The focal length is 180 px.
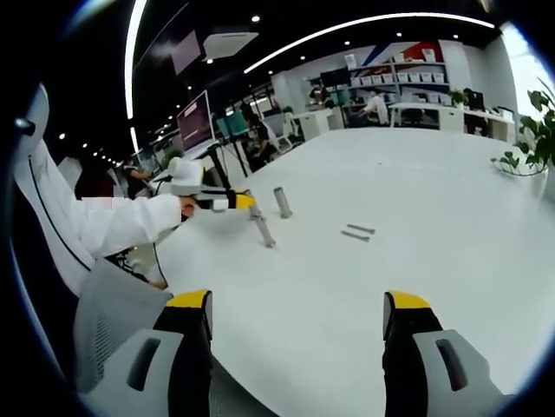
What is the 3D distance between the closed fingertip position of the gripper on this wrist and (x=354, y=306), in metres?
0.107

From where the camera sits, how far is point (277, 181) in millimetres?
589

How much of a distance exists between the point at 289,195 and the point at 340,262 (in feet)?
0.863

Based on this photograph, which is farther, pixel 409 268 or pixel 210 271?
pixel 210 271

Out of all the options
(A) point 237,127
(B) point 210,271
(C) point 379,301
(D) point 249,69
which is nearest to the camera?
(C) point 379,301

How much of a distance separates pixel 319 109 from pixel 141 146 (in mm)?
4854

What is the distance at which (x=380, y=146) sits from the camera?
625mm

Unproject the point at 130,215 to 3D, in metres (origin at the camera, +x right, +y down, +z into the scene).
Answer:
(-0.289, 0.004, 0.243)

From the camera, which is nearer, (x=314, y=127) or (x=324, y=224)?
(x=324, y=224)

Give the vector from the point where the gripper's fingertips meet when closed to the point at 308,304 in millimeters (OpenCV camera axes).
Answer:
(20, 53, 84)

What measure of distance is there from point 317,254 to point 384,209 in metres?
0.158

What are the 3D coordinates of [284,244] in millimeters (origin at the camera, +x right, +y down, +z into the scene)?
(-8, 56, 322)

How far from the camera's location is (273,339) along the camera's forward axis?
0.589 feet

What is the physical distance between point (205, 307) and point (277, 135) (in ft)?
9.373

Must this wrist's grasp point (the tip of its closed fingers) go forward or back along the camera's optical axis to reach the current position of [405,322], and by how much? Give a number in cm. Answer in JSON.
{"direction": "back", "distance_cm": 3.5}

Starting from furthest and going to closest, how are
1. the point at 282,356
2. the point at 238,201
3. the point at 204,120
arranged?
1. the point at 204,120
2. the point at 238,201
3. the point at 282,356

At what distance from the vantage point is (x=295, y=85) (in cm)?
479.1

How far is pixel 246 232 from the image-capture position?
39.0 cm

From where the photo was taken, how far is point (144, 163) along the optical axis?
11.668 ft

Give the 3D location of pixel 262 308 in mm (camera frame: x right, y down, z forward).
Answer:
(-36, 128, 221)

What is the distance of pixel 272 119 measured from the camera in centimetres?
262.8

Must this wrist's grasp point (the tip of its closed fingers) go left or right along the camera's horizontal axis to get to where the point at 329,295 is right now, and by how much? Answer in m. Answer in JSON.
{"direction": "right", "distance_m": 0.046}

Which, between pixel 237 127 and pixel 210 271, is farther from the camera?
pixel 237 127

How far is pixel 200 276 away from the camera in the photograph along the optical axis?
306mm

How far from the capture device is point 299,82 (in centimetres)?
471.1

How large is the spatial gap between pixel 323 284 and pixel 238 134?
6.289 feet

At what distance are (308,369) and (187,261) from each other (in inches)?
13.06
